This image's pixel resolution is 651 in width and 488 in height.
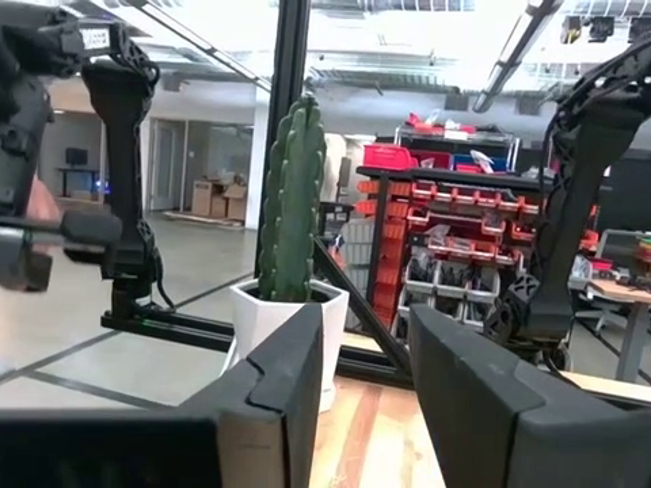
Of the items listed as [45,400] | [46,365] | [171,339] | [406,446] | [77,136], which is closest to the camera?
[406,446]

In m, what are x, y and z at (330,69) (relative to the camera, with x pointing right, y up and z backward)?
(0.056, 2.074, -5.213)

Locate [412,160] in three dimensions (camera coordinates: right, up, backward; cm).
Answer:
(50.8, 48.5, -255.4)

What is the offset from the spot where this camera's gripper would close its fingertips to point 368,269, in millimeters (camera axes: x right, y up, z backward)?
(249, -134, -2553)

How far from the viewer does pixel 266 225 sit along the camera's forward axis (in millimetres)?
532

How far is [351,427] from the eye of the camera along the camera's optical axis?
499 millimetres

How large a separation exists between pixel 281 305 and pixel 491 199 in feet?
6.083

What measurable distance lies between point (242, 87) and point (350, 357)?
520.3cm

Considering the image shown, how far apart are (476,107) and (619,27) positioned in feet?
5.184

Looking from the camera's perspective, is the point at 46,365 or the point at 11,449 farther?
the point at 46,365

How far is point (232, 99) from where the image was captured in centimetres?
533.9

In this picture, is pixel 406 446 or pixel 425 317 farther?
pixel 406 446

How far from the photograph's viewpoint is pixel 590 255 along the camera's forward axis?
6.775ft

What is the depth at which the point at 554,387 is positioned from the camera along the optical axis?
6.4 centimetres

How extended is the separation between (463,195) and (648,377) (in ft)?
6.104

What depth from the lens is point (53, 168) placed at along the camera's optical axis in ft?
15.890

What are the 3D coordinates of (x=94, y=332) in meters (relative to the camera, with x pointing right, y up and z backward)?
(-1.482, -0.570, -2.776)

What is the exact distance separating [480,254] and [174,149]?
4.430 metres

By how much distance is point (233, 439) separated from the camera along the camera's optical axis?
1.44 inches

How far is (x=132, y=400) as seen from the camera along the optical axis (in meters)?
2.036

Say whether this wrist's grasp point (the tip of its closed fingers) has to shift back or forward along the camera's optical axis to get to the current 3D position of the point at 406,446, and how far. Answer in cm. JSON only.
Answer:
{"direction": "forward", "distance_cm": 36.3}

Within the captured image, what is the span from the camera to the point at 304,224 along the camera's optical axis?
0.511 metres

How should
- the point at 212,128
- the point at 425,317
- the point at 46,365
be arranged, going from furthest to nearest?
the point at 212,128, the point at 46,365, the point at 425,317

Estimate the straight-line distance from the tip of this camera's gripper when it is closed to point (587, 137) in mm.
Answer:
479

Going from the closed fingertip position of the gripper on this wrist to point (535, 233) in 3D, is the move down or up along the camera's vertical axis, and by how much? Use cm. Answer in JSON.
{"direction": "up", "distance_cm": 3.2}

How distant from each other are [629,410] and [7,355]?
9.041 feet

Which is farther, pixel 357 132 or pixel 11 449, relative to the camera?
pixel 357 132
